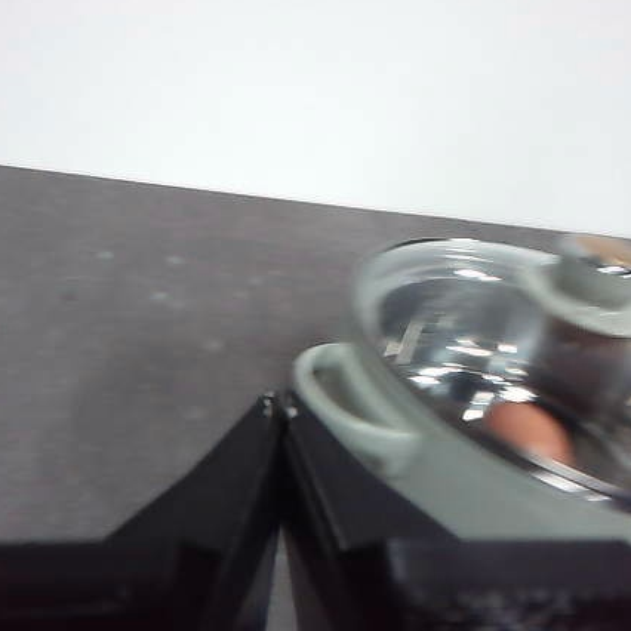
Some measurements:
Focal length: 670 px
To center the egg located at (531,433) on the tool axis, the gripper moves 14.1 centimeters to the right and 14.3 centimeters down.
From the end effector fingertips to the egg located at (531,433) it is 29.0 centimeters.
